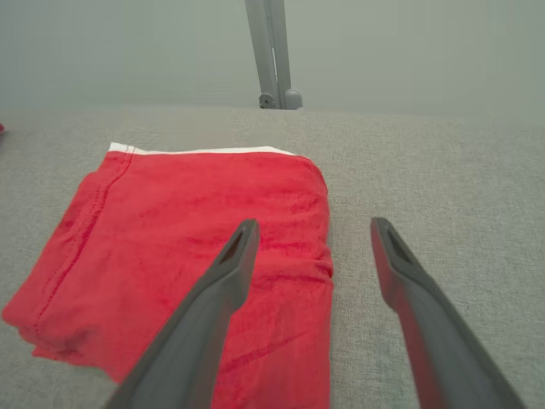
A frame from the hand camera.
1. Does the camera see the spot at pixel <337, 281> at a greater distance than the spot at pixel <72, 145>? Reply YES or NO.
NO
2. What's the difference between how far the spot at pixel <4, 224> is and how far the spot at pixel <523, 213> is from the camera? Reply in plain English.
Around 5.5cm, I think.
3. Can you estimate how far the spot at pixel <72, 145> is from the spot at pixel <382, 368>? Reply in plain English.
Straight line: 37.7cm.
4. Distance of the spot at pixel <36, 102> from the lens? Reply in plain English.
Roughly 80.5cm.
